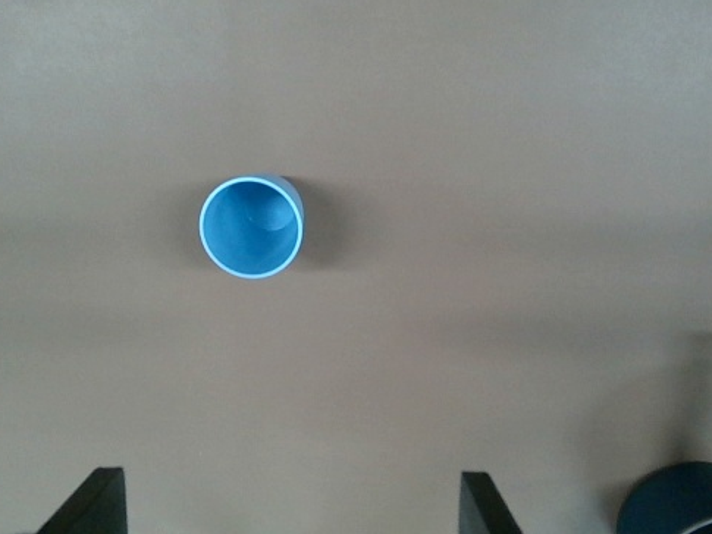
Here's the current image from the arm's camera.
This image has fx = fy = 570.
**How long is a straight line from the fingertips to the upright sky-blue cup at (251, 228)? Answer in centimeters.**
38.2 centimeters.

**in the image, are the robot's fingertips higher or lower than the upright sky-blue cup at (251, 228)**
Lower.

